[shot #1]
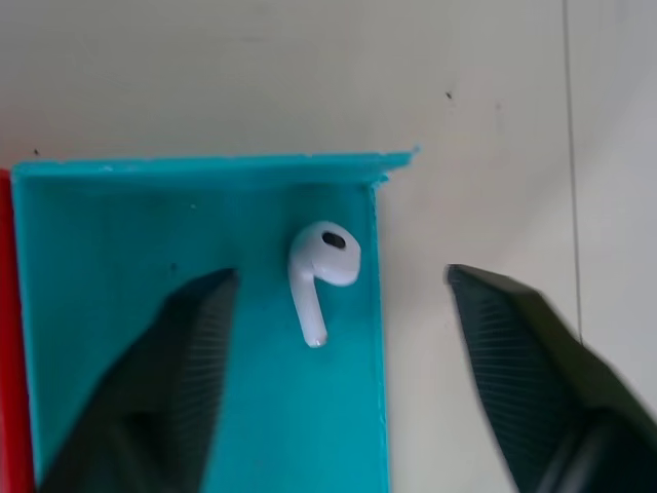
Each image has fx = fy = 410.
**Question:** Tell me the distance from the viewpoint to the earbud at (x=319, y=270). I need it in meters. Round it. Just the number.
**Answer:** 0.11

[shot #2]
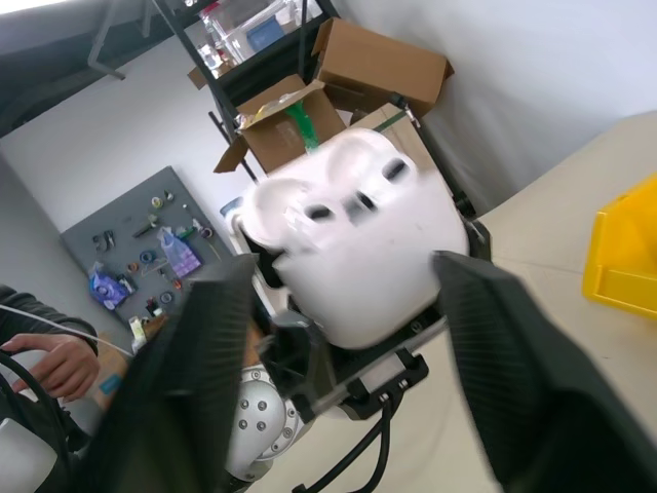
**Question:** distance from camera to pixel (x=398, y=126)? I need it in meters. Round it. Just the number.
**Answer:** 0.99

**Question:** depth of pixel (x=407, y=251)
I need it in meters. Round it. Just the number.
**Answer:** 0.11

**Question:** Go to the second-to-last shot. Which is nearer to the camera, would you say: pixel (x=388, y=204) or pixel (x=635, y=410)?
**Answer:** pixel (x=635, y=410)

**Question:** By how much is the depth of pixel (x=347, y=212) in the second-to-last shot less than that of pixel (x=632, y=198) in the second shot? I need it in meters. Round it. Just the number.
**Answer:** 0.20

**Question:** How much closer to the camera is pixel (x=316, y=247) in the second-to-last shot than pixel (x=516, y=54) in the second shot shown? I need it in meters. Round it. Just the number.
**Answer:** 0.76

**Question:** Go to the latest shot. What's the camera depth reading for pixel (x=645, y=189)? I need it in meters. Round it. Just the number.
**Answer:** 0.33

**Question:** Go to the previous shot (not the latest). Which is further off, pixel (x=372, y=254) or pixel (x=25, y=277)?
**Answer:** pixel (x=372, y=254)

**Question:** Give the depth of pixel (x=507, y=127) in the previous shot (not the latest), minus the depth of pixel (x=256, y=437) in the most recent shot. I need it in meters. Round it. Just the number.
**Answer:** -0.11

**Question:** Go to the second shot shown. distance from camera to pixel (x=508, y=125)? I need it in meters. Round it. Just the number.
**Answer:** 0.99

